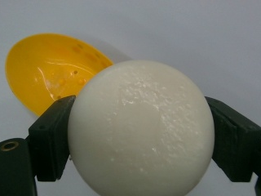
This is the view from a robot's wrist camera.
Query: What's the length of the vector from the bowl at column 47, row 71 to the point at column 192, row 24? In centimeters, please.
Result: 17.9
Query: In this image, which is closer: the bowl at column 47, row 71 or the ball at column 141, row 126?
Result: ball
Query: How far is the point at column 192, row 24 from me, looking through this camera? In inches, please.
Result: 8.7
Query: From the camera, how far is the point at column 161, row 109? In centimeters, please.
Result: 7.5
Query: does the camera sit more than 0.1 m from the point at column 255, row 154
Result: no
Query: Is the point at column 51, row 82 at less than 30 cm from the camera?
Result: yes
